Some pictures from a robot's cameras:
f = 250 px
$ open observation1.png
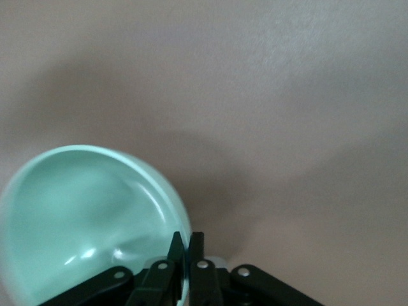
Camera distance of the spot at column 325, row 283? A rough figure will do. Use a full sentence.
The camera is separated from the spot at column 325, row 283 by 8 in.
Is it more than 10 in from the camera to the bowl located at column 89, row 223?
Nope.
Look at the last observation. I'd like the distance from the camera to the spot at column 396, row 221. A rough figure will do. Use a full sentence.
Measured from the camera, the spot at column 396, row 221 is 8 in away.
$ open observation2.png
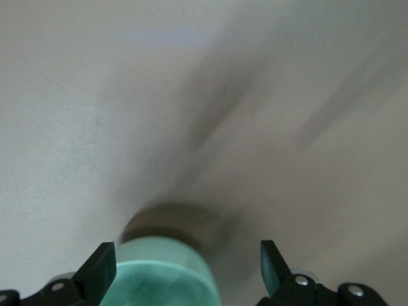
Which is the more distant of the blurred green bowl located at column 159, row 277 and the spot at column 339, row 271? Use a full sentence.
Between the blurred green bowl located at column 159, row 277 and the spot at column 339, row 271, the one lying at greater depth is the spot at column 339, row 271.
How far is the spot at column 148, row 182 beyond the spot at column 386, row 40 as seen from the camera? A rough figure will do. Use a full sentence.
Subtracting the depth of the spot at column 386, row 40 from that of the spot at column 148, row 182 gives 2 in.
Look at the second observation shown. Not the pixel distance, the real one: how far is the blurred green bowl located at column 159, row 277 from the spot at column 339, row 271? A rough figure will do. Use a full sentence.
Taking depth into account, the blurred green bowl located at column 159, row 277 and the spot at column 339, row 271 are 8 in apart.
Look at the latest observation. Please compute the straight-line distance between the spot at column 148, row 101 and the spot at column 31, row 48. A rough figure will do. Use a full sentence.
The direct distance between the spot at column 148, row 101 and the spot at column 31, row 48 works out to 4 in.
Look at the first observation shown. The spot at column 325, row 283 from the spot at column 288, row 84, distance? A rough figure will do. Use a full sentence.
As the crow flies, the spot at column 325, row 283 to the spot at column 288, row 84 is 7 in.
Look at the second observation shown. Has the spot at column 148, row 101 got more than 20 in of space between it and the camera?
Nope.
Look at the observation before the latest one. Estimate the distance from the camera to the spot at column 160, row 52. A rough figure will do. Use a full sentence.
Looking through the camera, the spot at column 160, row 52 is about 8 in away.
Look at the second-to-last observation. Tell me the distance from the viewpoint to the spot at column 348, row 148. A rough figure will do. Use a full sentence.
The spot at column 348, row 148 lies at roughly 8 in from the camera.
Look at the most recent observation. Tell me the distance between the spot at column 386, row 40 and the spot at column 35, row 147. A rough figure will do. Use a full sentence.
A straight line from the spot at column 386, row 40 to the spot at column 35, row 147 would be 12 in long.
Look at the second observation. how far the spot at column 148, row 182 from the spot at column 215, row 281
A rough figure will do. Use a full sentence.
Measured in 3D, the distance from the spot at column 148, row 182 to the spot at column 215, row 281 is 6 in.
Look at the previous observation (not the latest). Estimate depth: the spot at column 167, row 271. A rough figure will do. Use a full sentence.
Judging by eye, the spot at column 167, row 271 is 4 in from the camera.
